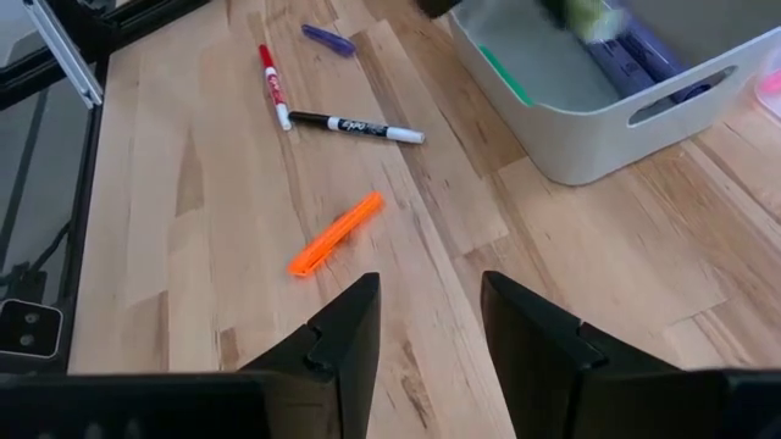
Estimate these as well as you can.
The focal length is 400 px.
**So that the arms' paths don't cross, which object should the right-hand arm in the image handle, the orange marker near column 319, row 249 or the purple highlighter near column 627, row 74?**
The purple highlighter.

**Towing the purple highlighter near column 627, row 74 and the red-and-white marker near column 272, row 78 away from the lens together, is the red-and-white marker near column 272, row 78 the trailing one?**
No.

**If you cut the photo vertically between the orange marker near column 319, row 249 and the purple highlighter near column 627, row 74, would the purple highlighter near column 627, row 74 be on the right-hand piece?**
Yes.

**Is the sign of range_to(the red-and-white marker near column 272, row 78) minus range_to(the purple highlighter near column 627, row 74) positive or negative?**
Positive.

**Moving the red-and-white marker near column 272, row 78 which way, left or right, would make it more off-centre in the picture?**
Left.

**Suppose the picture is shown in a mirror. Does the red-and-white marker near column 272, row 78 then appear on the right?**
Yes.

